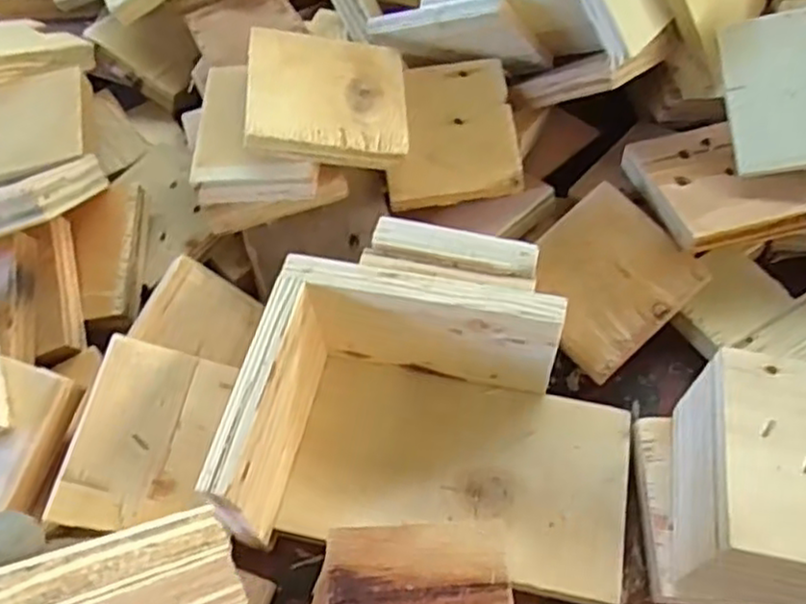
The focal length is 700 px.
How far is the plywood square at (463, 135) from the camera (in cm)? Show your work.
Endpoints: (455, 63), (454, 204)
True size ≈ 8.9 cm
Apparent size = √((455 - 454)² + (204 - 63)²) = 141 px
Distance from the camera = focal length · true size / apparent size = 700 · 8.9 / 141 = 44.2 cm
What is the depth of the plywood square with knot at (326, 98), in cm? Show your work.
Endpoints: (245, 98), (406, 98)
True size ≈ 9.2 cm
Apparent size = 406 - 245 = 161 px
Distance from the camera = focal length · true size / apparent size = 700 · 9.2 / 161 = 40.0 cm
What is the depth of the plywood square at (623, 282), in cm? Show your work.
Endpoints: (560, 348), (673, 240)
True size ≈ 9.2 cm
Apparent size = √((673 - 560)² + (348 - 240)²) = 156 px
Distance from the camera = focal length · true size / apparent size = 700 · 9.2 / 156 = 41.3 cm
